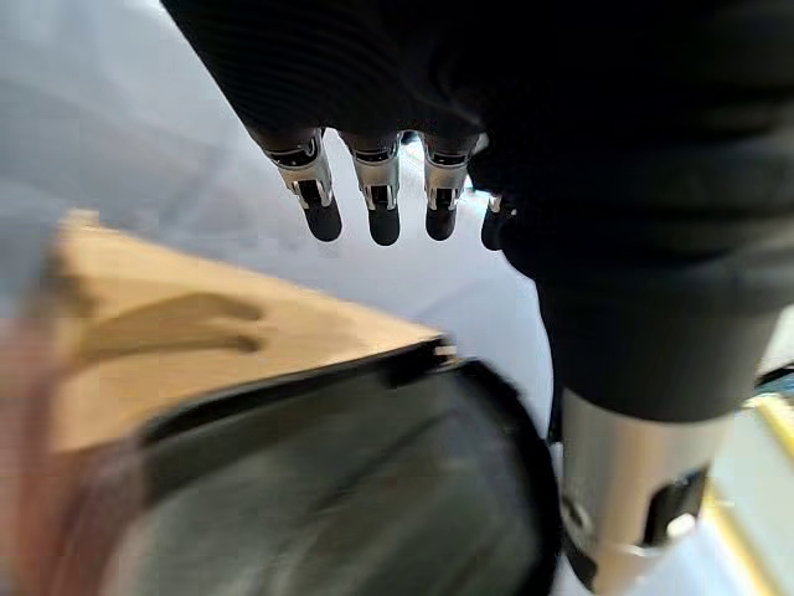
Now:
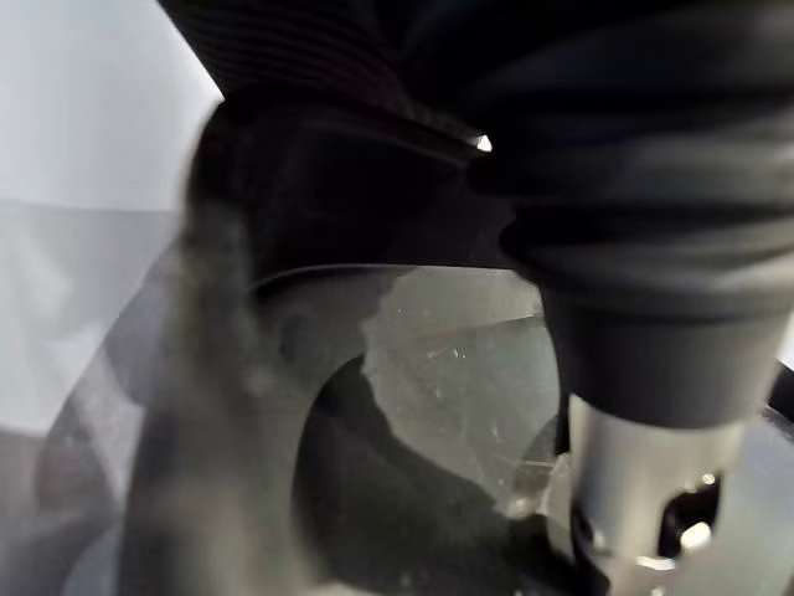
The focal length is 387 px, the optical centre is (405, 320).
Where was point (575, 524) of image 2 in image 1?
on the gripper
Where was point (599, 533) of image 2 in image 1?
on the gripper
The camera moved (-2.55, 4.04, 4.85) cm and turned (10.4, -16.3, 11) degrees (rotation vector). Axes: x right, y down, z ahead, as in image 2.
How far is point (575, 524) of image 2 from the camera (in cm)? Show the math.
Same point in image 1: it moves with the camera, so can't triangulate
Depth ≈ 8.5 cm
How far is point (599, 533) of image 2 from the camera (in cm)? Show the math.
Same point in image 1: it moves with the camera, so can't triangulate
Depth ≈ 8.0 cm
